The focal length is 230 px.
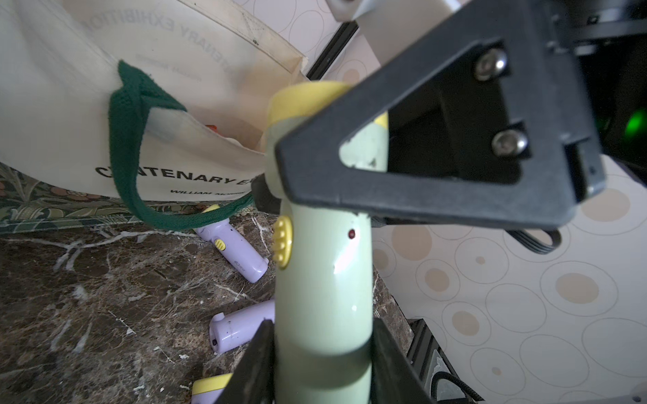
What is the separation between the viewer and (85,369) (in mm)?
200

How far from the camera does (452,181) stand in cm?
6.2

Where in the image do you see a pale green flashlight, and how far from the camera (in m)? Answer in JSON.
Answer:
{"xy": [320, 281], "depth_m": 0.069}

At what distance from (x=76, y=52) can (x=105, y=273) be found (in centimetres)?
21.6

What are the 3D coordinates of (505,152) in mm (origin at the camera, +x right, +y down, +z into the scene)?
(52, -13, 67)

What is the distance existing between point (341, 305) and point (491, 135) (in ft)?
0.21

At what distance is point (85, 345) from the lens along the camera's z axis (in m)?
0.21

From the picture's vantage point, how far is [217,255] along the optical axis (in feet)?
1.11

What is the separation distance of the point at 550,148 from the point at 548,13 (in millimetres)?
38

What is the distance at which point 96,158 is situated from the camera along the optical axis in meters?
0.17

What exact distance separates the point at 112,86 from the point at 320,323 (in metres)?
0.17

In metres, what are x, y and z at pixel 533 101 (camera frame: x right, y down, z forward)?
(0.058, -0.026, 0.064)

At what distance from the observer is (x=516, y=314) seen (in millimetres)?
519

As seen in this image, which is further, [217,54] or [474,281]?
[474,281]

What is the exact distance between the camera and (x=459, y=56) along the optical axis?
6.5 centimetres

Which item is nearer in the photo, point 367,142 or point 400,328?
point 367,142

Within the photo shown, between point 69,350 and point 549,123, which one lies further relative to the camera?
point 69,350

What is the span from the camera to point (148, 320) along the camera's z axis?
9.70 inches

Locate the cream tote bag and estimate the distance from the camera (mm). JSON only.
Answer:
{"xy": [65, 85], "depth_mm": 133}
